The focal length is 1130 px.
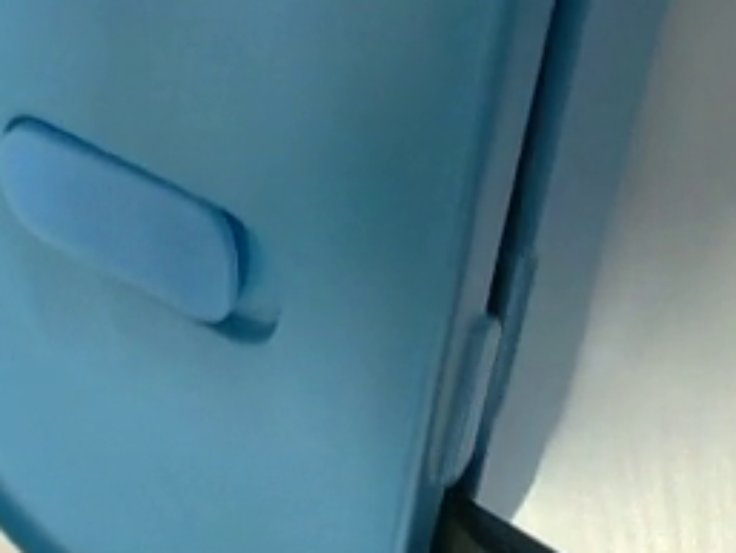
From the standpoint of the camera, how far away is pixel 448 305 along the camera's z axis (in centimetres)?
11.8

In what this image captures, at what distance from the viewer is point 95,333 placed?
0.159 m

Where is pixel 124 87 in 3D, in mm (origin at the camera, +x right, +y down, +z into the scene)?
(-28, -22, 129)

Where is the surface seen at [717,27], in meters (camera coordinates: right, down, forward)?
(0.041, -0.029, 0.145)

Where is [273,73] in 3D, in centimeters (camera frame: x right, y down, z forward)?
(-1.0, -2.0, 11.6)

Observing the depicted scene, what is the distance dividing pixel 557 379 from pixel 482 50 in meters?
0.095

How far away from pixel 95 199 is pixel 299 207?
0.031 m

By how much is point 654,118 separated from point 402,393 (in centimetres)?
5.4

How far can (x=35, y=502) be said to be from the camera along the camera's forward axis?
0.198m

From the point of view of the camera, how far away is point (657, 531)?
19.7 centimetres

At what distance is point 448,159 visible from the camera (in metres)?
0.110

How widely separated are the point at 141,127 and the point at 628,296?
7.9 centimetres

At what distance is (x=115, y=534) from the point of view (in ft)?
0.607

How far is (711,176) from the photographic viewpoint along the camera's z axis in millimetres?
156

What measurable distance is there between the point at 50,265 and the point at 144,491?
41 mm

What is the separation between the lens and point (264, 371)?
14.1 cm

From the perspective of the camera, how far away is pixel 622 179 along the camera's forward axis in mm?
163
